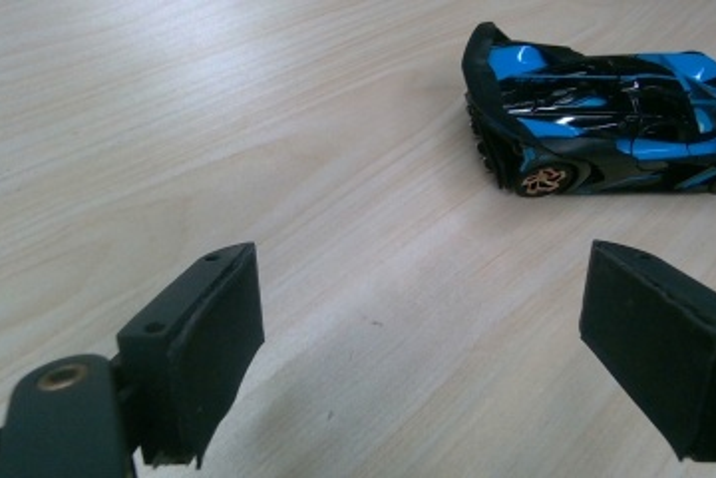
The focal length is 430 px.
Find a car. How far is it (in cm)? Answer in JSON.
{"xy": [623, 124], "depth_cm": 16.4}
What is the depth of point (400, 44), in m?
0.221
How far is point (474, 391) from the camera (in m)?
0.136
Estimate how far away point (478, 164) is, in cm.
18.5
